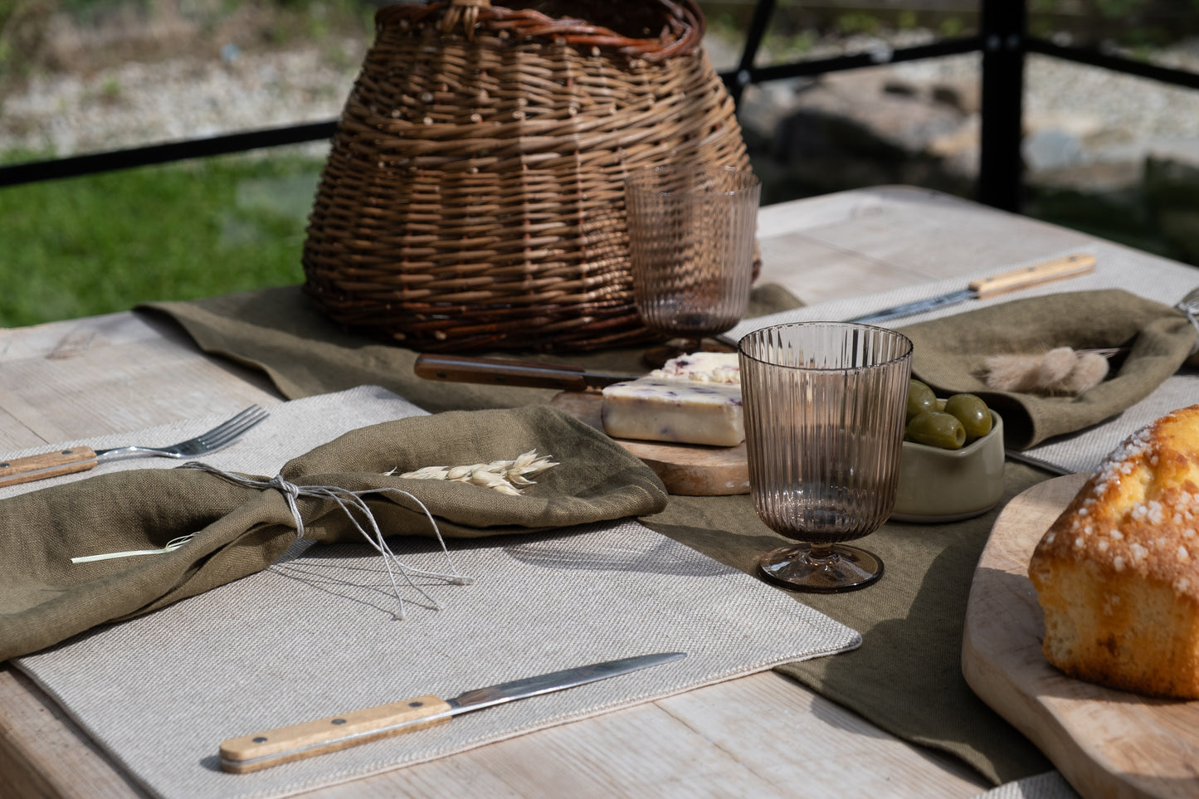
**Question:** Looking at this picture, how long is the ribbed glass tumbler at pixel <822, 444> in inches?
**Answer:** approximately 5.0 inches

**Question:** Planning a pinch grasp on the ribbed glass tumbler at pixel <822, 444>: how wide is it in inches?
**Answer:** approximately 2.9 inches

